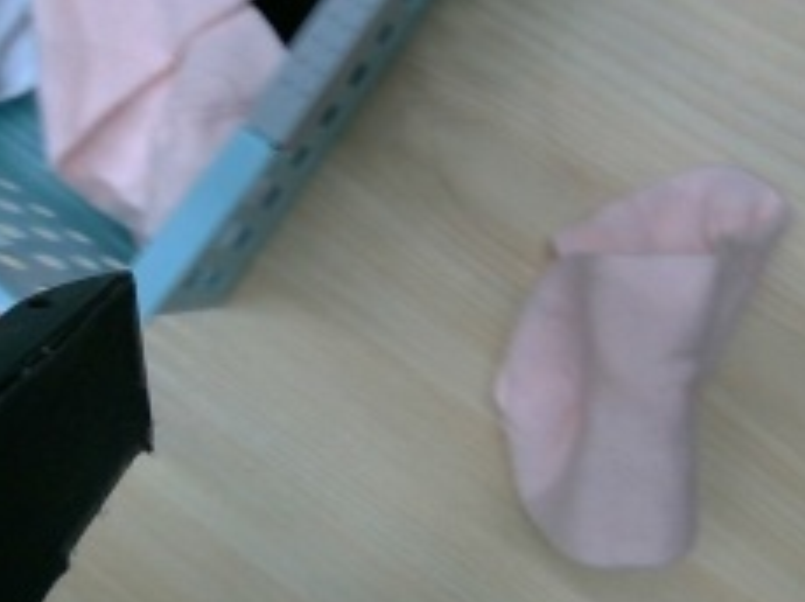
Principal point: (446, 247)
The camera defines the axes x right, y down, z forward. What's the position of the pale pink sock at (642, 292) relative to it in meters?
(0.062, 0.014, 0.240)

